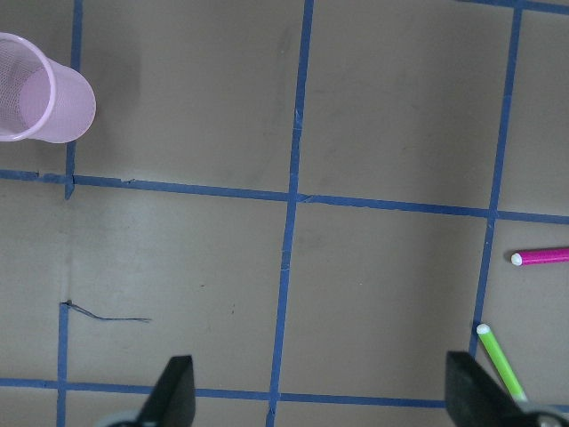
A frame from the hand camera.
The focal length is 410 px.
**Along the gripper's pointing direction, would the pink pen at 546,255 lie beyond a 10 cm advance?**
yes

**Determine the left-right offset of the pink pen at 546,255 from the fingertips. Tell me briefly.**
29.2 cm right, roughly.

